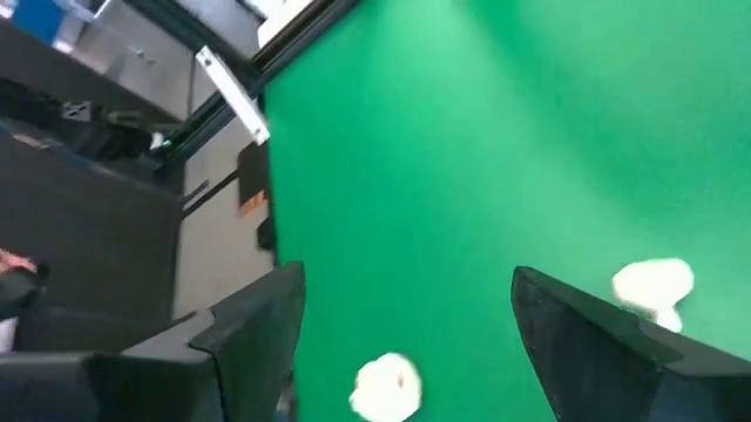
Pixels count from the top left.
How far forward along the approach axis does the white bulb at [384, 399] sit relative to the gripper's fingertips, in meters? 0.103m from the fingertips.
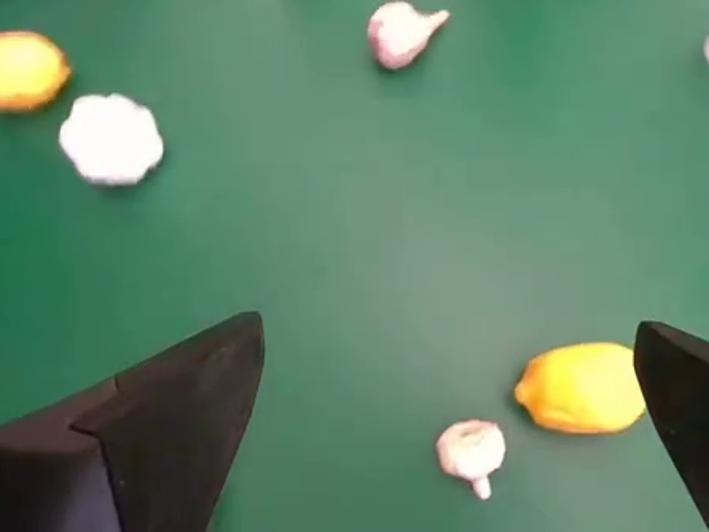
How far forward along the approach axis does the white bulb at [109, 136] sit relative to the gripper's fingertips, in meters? 0.241m from the fingertips.
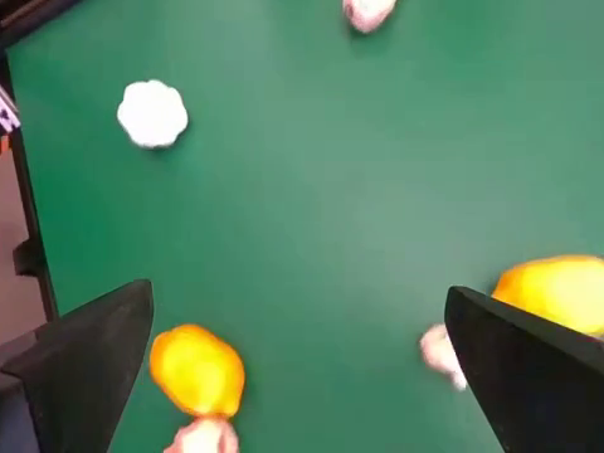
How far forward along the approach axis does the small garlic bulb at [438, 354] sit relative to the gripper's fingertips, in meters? 0.117m from the fingertips.
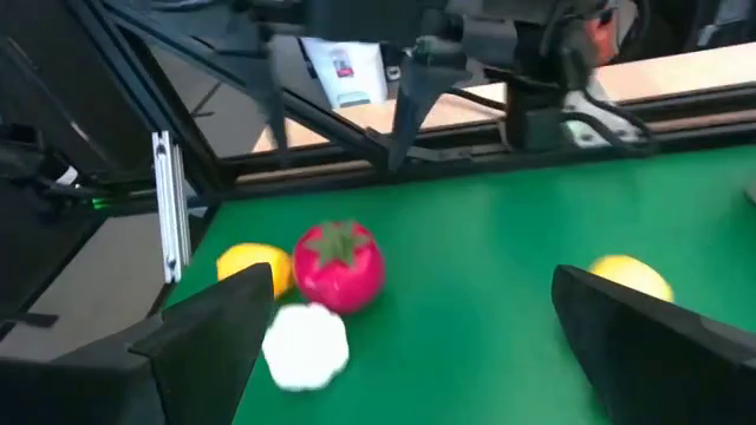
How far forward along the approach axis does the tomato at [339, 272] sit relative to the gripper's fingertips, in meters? 0.139m from the fingertips.
